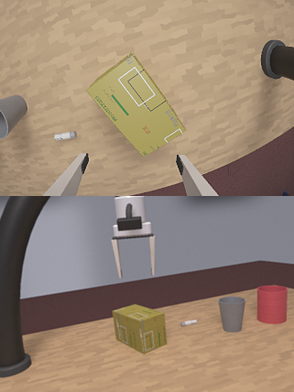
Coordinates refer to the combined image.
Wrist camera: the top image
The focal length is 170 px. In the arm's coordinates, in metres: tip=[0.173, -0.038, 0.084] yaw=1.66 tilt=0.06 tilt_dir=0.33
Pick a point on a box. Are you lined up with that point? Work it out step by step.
Box: pixel (136, 105)
Going straight down, the gripper lands at: (132, 115)
Error right in the picture ≈ 0.005 m
Error up in the picture ≈ 0.014 m
Picture right, in the arm's axes = (cos(yaw), sin(yaw)) = (cos(1.66), sin(1.66)) = (-0.089, 0.996)
Picture up, in the arm's axes = (-sin(yaw), cos(yaw)) = (-0.996, -0.089)
Move = error right * picture right + error up * picture up = 0.005 * (-0.089, 0.996) + 0.014 * (-0.996, -0.089) = (-0.014, 0.004) m
Target = tip + move = (0.173, -0.038) + (-0.014, 0.004) = (0.159, -0.034) m
Length of the move = sqrt((-0.014)^2 + 0.004^2) = 0.015 m
Lined up (within 0.02 m)? 0.015 < 0.02, so yes
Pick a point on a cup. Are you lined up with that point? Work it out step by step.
Cup: pixel (10, 112)
Going straight down, the gripper lands at: (132, 115)
Error right in the picture ≈ -0.225 m
Error up in the picture ≈ -0.014 m
Picture right, in the arm's axes = (cos(yaw), sin(yaw)) = (cos(1.66), sin(1.66)) = (-0.089, 0.996)
Picture up, in the arm's axes = (-sin(yaw), cos(yaw)) = (-0.996, -0.089)
Move = error right * picture right + error up * picture up = -0.225 * (-0.089, 0.996) + (-0.014) * (-0.996, -0.089) = (0.034, -0.223) m
Target = tip + move = (0.173, -0.038) + (0.034, -0.223) = (0.207, -0.261) m
Length of the move = sqrt(0.034^2 + (-0.223)^2) = 0.226 m
Lined up (within 0.02 m)? 0.226 >= 0.02, so no
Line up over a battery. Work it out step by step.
Battery: pixel (65, 135)
Going straight down, the gripper lands at: (132, 115)
Error right in the picture ≈ -0.138 m
Error up in the picture ≈ -0.085 m
Picture right, in the arm's axes = (cos(yaw), sin(yaw)) = (cos(1.66), sin(1.66)) = (-0.089, 0.996)
Picture up, in the arm's axes = (-sin(yaw), cos(yaw)) = (-0.996, -0.089)
Move = error right * picture right + error up * picture up = -0.138 * (-0.089, 0.996) + (-0.085) * (-0.996, -0.089) = (0.097, -0.130) m
Target = tip + move = (0.173, -0.038) + (0.097, -0.130) = (0.270, -0.168) m
Length of the move = sqrt(0.097^2 + (-0.130)^2) = 0.162 m
Lined up before moving (within 0.02 m)? 0.162 >= 0.02, so no
